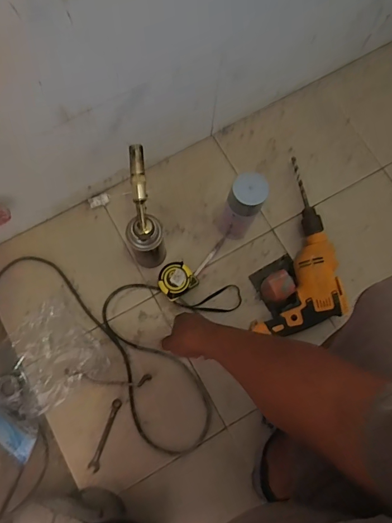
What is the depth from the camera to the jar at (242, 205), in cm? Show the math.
Edges: (258, 173), (225, 236)
Real size across the line of sight ≈ 14.1 cm
Size in pixels = √((258 − 225)² + (236 − 173)²) = 71 px
Focal length ≈ 390 px
Distance from the camera = focal length × real size ÷ size in pixels = 390 × 14.1 ÷ 71 = 77.5 cm
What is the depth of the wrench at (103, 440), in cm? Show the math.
Edges: (118, 398), (92, 473)
Real size across the line of sight ≈ 15.7 cm
Size in pixels = √((118 − 92)² + (473 − 398)²) = 79 px
Distance from the camera = focal length × real size ÷ size in pixels = 390 × 15.7 ÷ 79 = 77.5 cm
